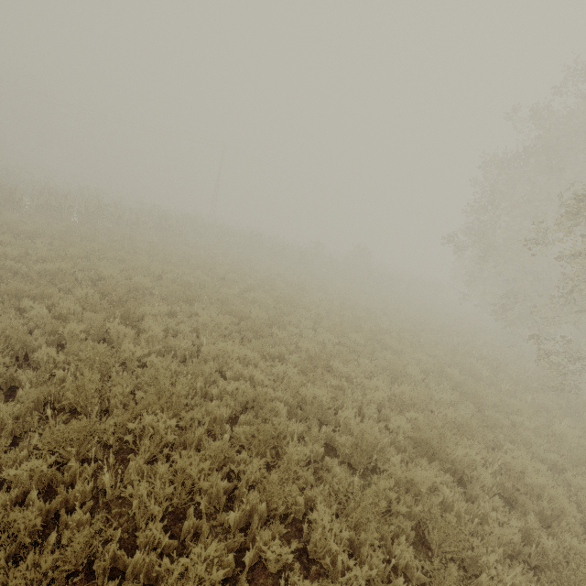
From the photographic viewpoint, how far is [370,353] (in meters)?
10.2

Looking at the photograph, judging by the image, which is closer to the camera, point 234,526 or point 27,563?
point 27,563

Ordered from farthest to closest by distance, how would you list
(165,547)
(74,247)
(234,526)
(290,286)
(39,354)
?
1. (290,286)
2. (74,247)
3. (39,354)
4. (234,526)
5. (165,547)

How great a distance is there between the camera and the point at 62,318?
6.91m

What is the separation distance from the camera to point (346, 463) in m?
5.12

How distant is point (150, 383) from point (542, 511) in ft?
23.5

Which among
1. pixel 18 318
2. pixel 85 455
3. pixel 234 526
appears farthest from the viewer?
pixel 18 318

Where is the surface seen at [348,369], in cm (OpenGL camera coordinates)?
(153, -212, -811)

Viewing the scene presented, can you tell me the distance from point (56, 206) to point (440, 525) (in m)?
23.9

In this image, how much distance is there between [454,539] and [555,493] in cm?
275

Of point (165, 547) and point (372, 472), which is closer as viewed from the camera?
point (165, 547)

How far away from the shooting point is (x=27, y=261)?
366 inches

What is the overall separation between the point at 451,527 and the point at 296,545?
207 cm

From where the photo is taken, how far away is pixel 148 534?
3.02m

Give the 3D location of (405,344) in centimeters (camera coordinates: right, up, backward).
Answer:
(430, -198, -1123)

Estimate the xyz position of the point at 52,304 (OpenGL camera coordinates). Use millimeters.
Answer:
(-5979, -285, -7289)

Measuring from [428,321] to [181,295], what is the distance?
44.6 ft

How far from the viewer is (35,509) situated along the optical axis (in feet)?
9.91

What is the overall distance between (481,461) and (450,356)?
709 centimetres

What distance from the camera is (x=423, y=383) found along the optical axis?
8.69m

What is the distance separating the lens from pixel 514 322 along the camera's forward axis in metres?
16.0

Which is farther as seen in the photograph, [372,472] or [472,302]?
[472,302]

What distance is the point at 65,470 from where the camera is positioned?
360 centimetres
